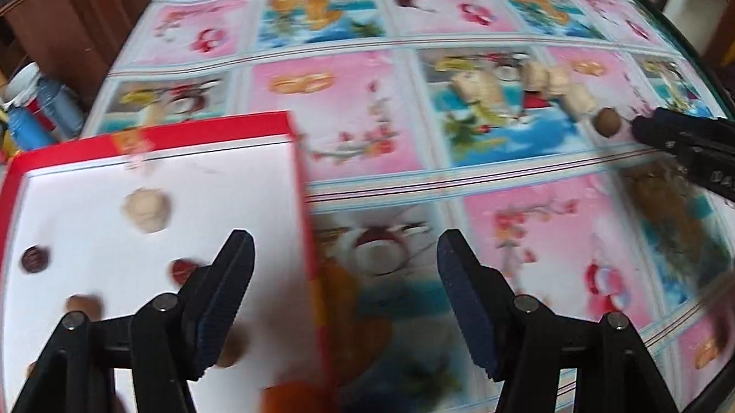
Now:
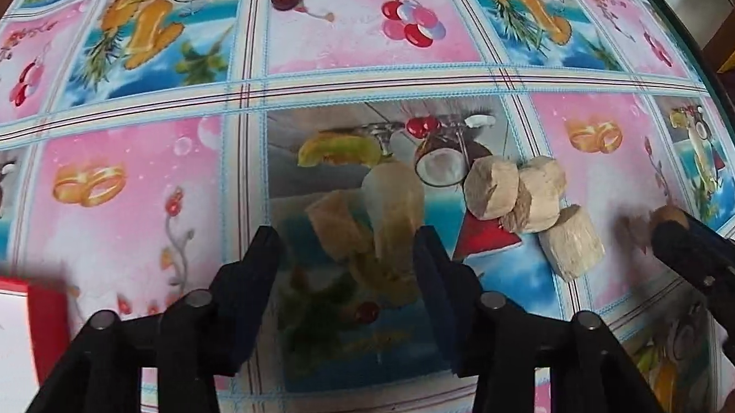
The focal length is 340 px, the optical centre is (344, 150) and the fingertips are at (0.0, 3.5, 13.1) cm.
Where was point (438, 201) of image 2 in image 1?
[508, 86]
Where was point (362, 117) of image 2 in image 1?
[464, 52]
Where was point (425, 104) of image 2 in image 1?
[494, 48]
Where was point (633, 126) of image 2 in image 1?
[615, 66]
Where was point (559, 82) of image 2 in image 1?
[563, 42]
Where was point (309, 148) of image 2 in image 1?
[441, 63]
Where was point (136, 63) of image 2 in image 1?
[318, 27]
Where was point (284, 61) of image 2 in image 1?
[415, 29]
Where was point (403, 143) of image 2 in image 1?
[485, 63]
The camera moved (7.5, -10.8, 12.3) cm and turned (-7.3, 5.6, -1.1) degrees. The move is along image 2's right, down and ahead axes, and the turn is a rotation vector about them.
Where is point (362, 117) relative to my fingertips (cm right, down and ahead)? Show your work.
Same point in image 1: (464, 52)
Lens distortion: too large to triangulate
Depth by eye: about 16.1 cm
Right of the camera = (x - centre x) * depth / focal length = (362 - 344) * 16.1 / 340 = 0.9 cm
Down from the camera = (y - centre y) * depth / focal length = (117 - 150) * 16.1 / 340 = -1.6 cm
From the fingertips = (right, down, depth) - fingertips = (0.9, -1.6, 16.1) - (0.0, 3.5, 13.1) = (0.9, -5.1, 3.0) cm
Between the fingers? no
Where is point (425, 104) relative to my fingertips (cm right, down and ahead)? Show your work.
Same point in image 1: (494, 48)
Lens distortion: too large to triangulate
Depth by eye: about 16.6 cm
Right of the camera: about 4.1 cm
Down from the camera: about -2.3 cm
From the fingertips = (right, down, depth) - fingertips = (4.1, -2.3, 16.6) - (0.0, 3.5, 13.1) = (4.1, -5.8, 3.5) cm
Between the fingers? no
